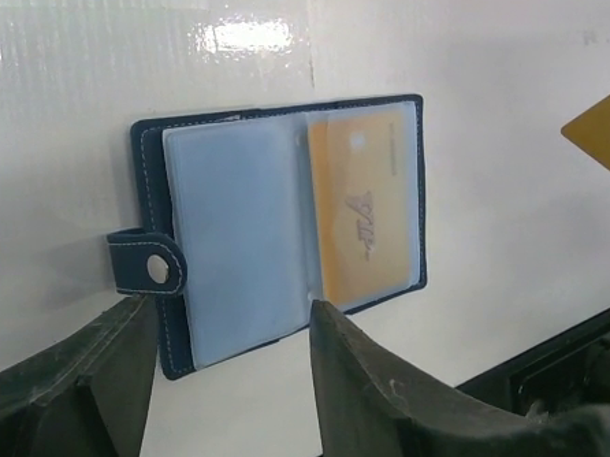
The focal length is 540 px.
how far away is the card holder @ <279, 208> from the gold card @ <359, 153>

5.0 cm

